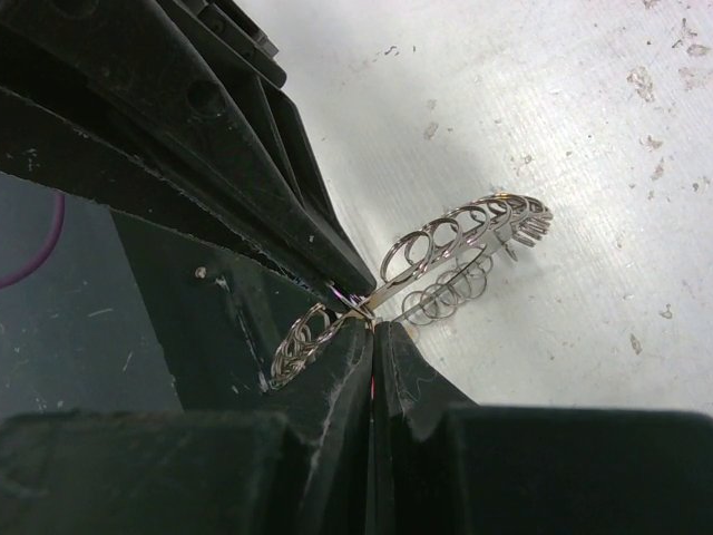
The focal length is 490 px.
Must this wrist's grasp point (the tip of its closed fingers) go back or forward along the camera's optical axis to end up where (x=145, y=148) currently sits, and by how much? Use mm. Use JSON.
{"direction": "back", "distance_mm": 26}

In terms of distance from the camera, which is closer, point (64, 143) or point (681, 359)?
point (64, 143)

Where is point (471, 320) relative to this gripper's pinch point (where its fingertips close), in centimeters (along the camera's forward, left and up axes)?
(14.3, -6.6, -1.4)

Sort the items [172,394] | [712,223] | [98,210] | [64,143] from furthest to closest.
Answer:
[98,210]
[172,394]
[712,223]
[64,143]

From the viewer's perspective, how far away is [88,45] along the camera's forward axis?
9.9cm

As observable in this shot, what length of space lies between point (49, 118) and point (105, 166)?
0.016 meters

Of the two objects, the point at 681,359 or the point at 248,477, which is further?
the point at 681,359

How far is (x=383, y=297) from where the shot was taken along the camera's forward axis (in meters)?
0.170

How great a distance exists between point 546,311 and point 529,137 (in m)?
0.104

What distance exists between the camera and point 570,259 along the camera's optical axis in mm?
275

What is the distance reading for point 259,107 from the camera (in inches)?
6.13

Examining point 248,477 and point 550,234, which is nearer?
point 248,477

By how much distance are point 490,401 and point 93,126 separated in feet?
0.822

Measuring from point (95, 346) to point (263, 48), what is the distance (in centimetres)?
31.6

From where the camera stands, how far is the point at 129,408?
377 mm

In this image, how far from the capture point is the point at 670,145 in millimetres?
259

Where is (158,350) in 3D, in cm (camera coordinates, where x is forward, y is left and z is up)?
(36.9, 14.7, -6.2)

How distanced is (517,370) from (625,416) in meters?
0.266

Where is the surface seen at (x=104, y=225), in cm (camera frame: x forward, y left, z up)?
(39.2, 19.9, 3.3)

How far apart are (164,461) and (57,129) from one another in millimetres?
102

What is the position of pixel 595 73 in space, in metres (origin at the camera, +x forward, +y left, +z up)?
(0.274, -0.140, 0.114)

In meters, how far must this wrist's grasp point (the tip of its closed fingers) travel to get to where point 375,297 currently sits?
0.018

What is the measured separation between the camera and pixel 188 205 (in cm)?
13.2

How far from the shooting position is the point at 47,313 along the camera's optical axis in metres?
0.408

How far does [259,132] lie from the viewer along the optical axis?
15.5 cm

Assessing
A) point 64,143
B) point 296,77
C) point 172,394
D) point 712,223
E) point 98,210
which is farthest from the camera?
point 98,210

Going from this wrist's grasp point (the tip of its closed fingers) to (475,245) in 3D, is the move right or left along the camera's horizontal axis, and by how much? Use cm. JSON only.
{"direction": "right", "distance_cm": 3.8}
